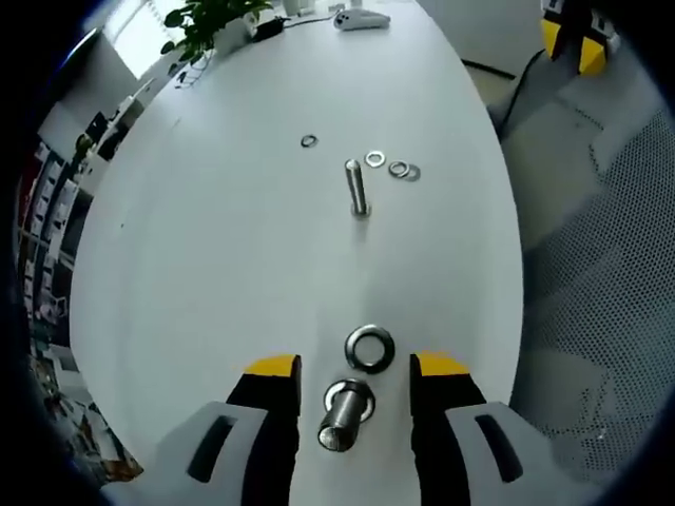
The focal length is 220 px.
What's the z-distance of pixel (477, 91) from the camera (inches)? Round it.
Approximately 8 inches.
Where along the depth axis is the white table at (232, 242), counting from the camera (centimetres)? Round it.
Approximately 20 centimetres.
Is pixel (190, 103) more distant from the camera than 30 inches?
No.
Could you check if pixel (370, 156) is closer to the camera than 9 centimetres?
No.
